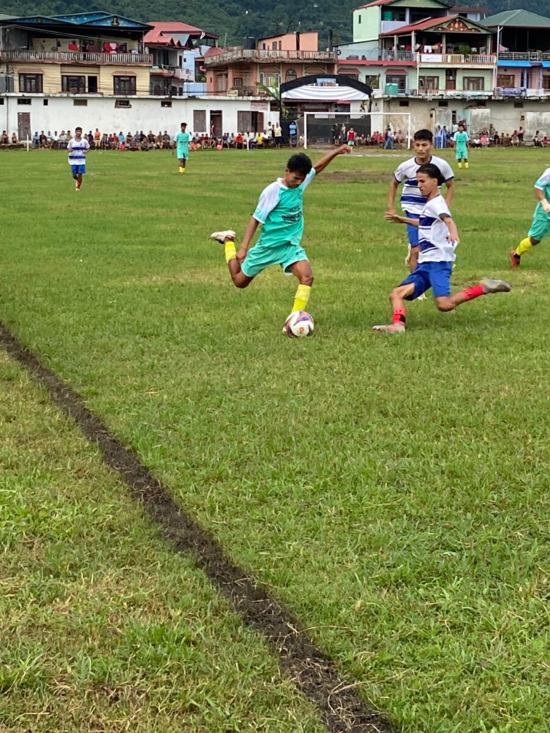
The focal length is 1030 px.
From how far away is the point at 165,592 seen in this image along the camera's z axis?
456 cm

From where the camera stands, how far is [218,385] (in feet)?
25.8

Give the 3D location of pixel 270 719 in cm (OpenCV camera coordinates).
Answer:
(-1, 118, 361)

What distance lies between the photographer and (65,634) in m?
4.21

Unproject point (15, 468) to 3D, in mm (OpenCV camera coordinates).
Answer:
(-1513, 581, 6200)

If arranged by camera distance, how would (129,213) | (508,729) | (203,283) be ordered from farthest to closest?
(129,213) → (203,283) → (508,729)

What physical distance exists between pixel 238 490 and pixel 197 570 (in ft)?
3.05

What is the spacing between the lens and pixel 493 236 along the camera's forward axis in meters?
17.2

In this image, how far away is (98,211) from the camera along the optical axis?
22.3m

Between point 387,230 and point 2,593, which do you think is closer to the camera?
point 2,593

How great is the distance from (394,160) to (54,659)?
42307 mm

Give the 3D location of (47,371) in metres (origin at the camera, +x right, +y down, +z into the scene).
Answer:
(-1.85, 0.02, 8.55)

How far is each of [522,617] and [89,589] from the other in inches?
72.3

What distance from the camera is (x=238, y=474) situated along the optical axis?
5.88m

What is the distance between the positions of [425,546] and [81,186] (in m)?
26.3

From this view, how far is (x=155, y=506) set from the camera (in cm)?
551

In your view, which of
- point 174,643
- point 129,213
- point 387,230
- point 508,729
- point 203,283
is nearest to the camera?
point 508,729

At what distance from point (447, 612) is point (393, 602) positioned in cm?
23

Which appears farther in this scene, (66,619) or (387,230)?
(387,230)

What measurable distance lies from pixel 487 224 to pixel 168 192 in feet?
38.1

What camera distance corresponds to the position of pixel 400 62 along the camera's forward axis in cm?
7178

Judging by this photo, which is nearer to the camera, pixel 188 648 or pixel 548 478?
pixel 188 648

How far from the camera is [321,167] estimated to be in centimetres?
978
